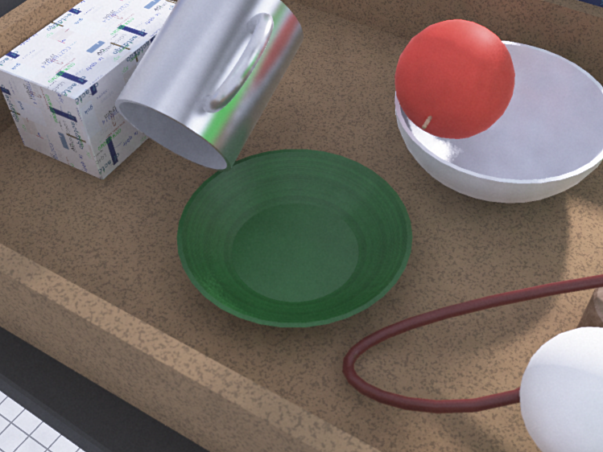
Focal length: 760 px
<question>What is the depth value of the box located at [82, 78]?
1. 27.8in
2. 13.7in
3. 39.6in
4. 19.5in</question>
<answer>4.</answer>
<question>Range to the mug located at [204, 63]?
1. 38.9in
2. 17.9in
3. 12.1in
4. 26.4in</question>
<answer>2.</answer>
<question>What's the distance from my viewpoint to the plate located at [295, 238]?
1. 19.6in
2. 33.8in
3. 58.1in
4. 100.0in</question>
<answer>1.</answer>
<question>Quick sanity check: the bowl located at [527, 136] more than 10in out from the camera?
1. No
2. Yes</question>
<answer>2.</answer>
